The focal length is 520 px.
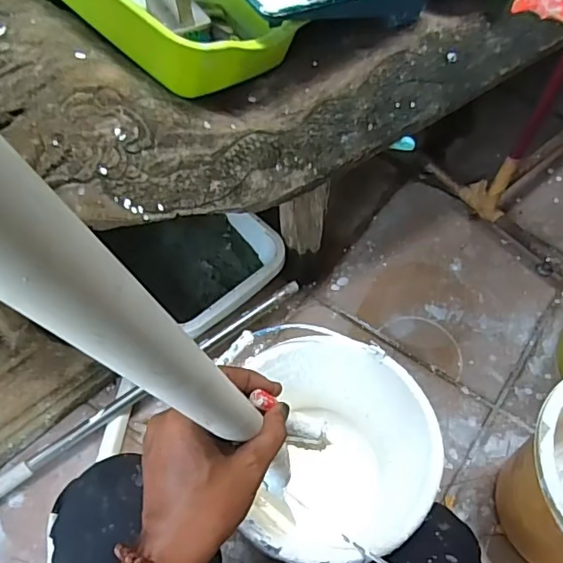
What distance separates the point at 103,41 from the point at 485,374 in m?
0.772

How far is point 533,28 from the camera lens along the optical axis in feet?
3.021

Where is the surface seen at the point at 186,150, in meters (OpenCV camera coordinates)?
(-0.114, -0.152, 0.666)

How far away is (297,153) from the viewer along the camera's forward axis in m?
0.751

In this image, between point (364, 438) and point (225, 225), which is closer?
point (364, 438)

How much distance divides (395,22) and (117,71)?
1.430ft

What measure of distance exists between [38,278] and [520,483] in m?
0.738

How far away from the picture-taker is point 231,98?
75.0 centimetres

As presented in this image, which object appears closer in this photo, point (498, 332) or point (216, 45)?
point (216, 45)

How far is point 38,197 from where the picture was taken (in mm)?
134

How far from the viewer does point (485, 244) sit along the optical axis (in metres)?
1.067

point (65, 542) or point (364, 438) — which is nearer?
point (65, 542)

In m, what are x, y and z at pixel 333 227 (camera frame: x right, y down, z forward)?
(0.109, -0.102, 1.077)

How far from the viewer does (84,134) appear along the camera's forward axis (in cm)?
60.7

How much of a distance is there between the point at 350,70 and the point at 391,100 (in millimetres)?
76

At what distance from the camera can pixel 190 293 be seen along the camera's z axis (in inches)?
37.85

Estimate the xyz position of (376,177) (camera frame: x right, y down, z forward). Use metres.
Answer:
(0.207, -0.215, 1.154)

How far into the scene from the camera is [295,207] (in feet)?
2.866

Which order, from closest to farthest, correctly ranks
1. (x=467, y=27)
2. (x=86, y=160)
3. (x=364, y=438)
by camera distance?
(x=86, y=160) < (x=364, y=438) < (x=467, y=27)

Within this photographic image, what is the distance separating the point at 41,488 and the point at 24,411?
0.399 ft

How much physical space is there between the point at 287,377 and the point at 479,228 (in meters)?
0.580

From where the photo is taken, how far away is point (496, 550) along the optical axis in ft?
2.428

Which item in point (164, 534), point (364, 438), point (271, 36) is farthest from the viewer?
point (364, 438)
